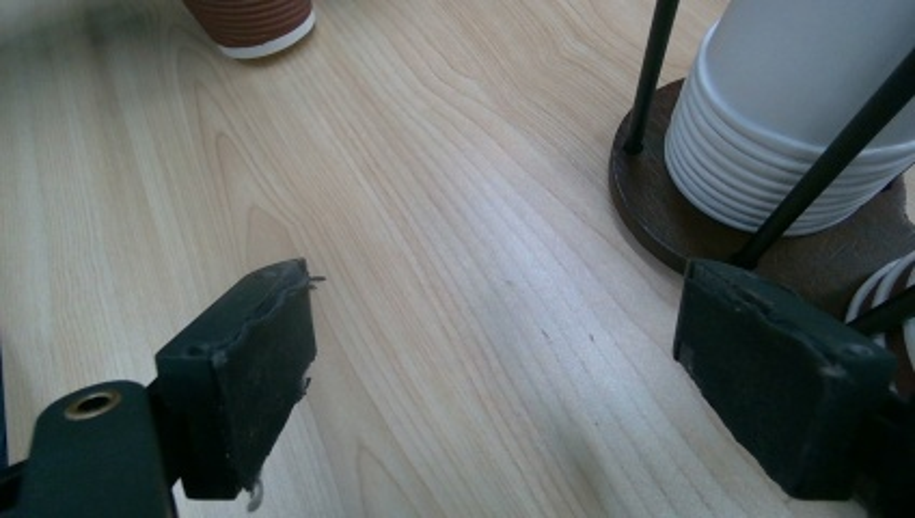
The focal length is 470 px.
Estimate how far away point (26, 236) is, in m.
0.24
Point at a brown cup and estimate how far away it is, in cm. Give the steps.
Location: (253, 26)
Endpoints: (203, 29), (309, 29)
Size in the image = 309 - 203 = 106 px
Physical size: about 5.7 cm
Depth = focal length * physical size / size in the image = 470 * 5.7 / 106 = 25.3 cm
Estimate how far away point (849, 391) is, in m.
0.06
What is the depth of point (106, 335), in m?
0.20
